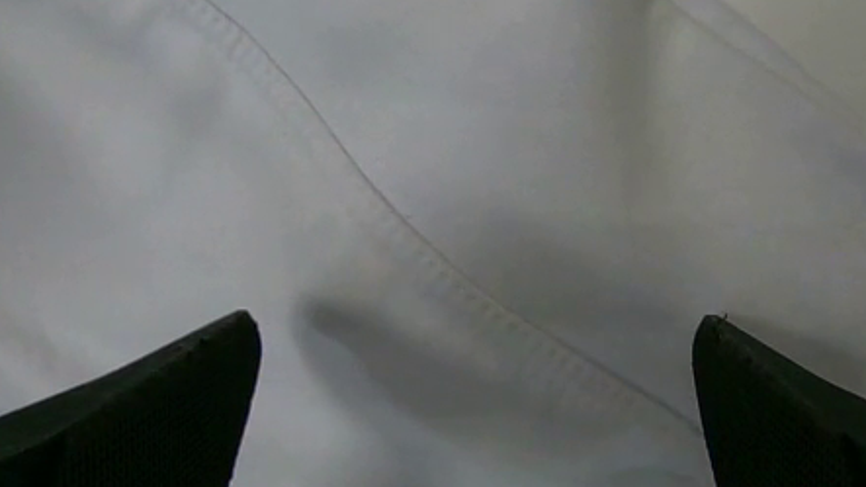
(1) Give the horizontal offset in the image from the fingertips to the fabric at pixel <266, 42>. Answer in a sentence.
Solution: The left/right gap between the gripper fingers and the fabric at pixel <266, 42> measures 1.9in to the left.
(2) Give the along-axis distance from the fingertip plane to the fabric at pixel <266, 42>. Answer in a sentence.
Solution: The along-axis distance from the fingertips to the fabric at pixel <266, 42> works out to 2.4in.
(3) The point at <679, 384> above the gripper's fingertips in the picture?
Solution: No.
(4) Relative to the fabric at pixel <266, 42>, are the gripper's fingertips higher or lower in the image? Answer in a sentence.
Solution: In the image, the gripper's fingertips appear lower than the fabric at pixel <266, 42>.
